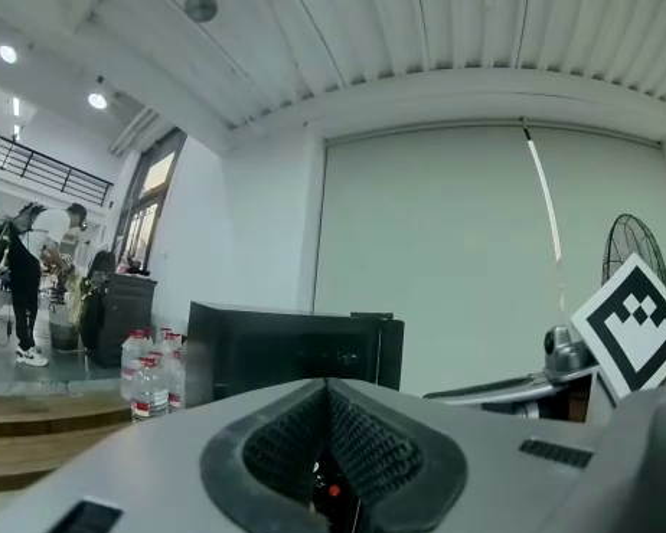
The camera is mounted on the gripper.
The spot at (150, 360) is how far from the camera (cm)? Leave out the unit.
110.9

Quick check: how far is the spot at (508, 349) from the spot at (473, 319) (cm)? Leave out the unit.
31.8

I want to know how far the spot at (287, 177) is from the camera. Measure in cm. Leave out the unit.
192.9

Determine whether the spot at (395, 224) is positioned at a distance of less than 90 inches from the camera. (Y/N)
Y.

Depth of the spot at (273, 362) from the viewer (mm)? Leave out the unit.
363

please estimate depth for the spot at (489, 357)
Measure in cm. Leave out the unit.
121.9

